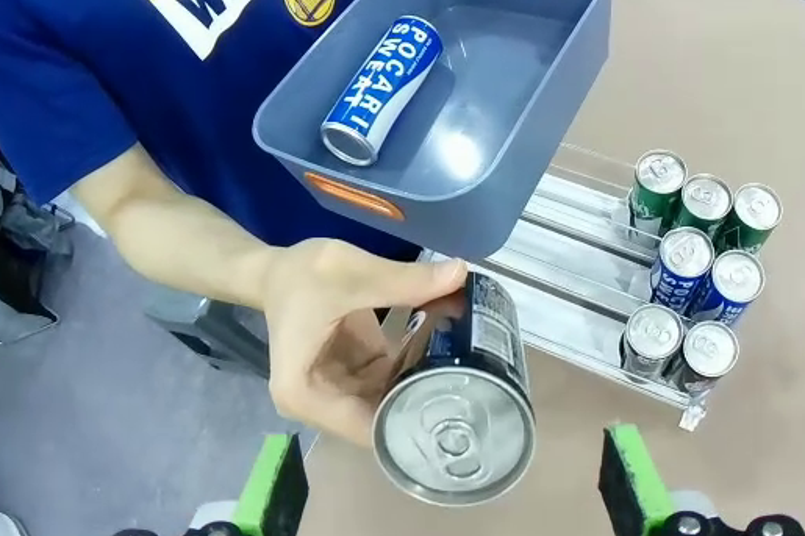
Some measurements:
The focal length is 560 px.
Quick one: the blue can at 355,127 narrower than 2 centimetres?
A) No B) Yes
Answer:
A
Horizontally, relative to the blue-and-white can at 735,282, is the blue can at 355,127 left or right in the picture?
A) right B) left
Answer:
B
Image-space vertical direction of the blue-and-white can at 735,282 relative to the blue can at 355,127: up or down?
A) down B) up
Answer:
A
